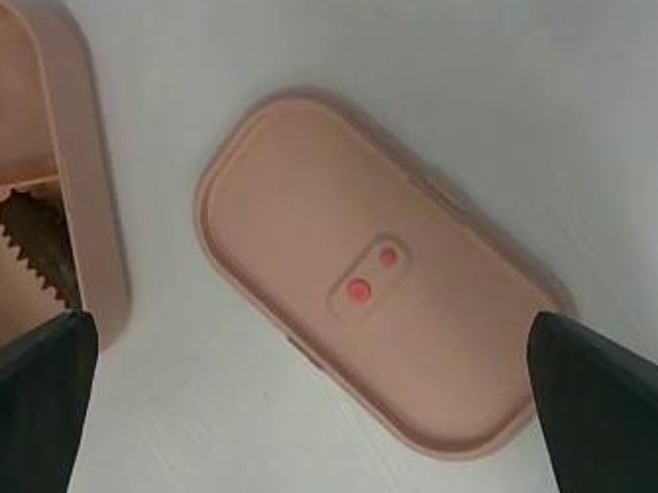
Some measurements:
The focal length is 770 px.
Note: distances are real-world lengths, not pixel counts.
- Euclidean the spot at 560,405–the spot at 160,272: 28.4 cm.
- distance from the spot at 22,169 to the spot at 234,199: 11.8 cm.
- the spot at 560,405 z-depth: 13.5 cm.
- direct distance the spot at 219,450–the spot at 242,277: 9.4 cm.
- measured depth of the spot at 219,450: 39.5 cm.
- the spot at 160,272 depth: 38.9 cm.
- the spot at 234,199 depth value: 36.8 cm.
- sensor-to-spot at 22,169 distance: 39.4 cm.
